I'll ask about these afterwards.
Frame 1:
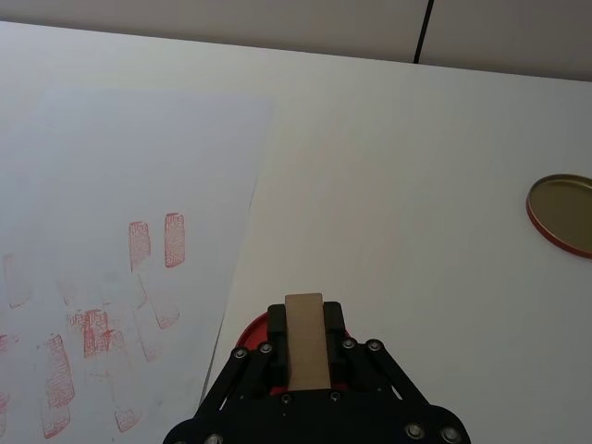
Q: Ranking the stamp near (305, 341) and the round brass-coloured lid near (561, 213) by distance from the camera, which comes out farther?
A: round brass-coloured lid
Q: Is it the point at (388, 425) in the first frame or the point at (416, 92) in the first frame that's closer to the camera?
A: point at (388, 425) in the first frame
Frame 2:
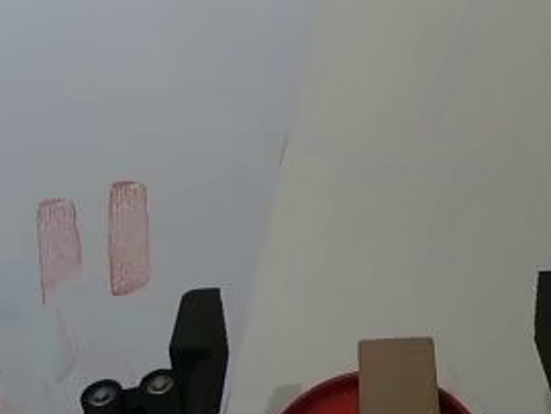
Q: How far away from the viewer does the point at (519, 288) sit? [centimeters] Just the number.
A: 27.9
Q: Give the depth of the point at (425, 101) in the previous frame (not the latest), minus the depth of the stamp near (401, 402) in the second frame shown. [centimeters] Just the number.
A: 12.0
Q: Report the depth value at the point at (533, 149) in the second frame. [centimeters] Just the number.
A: 29.9
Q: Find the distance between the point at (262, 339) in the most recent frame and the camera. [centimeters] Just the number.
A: 28.2
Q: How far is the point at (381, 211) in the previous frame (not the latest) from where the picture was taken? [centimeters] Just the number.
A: 27.9
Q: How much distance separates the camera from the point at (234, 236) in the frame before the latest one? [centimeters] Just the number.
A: 27.3
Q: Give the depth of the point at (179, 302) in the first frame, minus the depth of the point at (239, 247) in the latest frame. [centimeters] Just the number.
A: -5.1
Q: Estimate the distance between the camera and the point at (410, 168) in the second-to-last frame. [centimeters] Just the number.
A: 29.6
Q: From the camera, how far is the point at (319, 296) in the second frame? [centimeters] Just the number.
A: 28.7
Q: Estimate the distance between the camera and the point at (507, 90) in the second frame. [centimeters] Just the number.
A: 30.8
